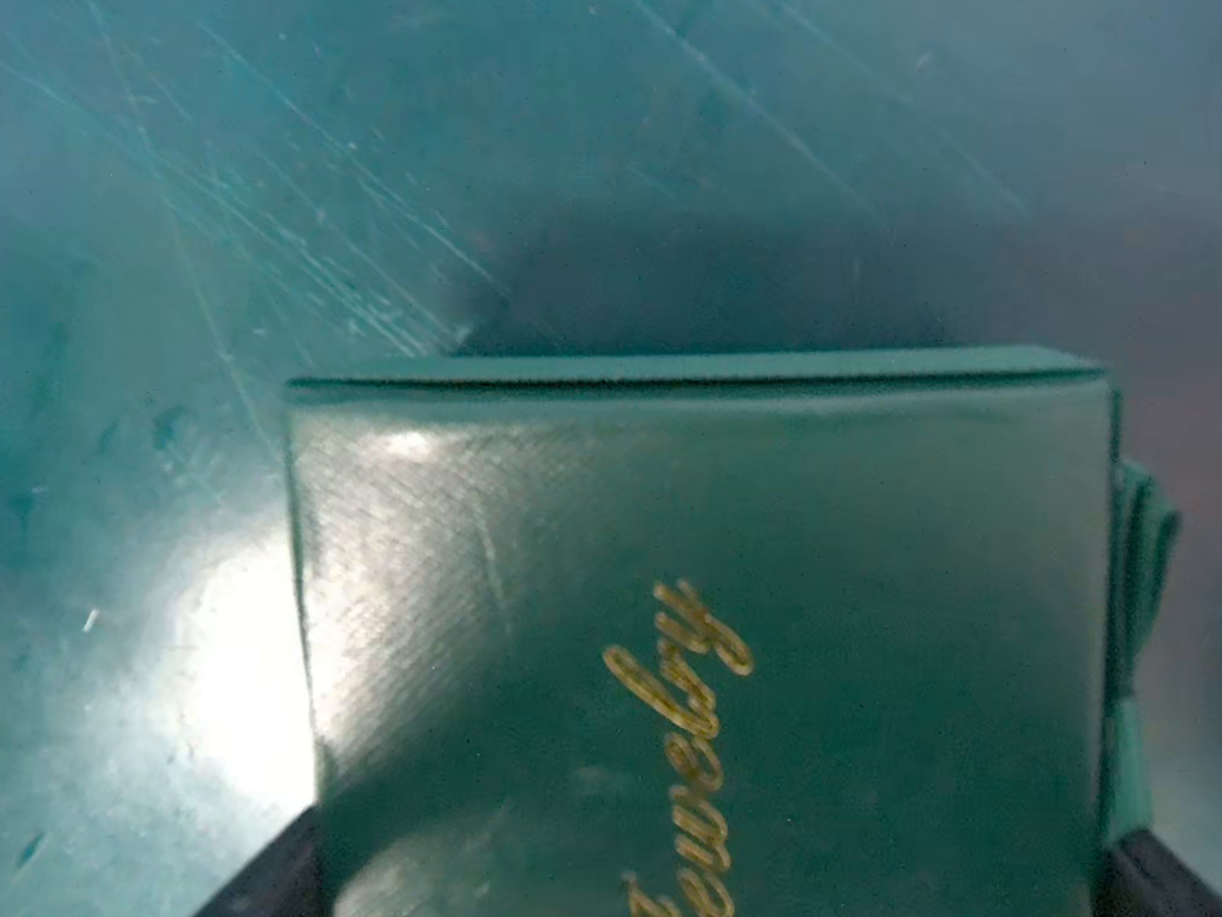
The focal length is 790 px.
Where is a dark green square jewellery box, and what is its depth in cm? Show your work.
Pixel: (726, 619)
Endpoints: (319, 763), (1135, 746)
Size in the image = √((1135 - 319)² + (763 - 746)²) = 816 px
Physical size ≈ 8.5 cm
Distance from the camera = focal length · physical size / size in the image = 790 · 8.5 / 816 = 8.2 cm
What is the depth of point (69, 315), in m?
0.12
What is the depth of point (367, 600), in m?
0.08
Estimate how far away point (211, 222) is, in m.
0.11
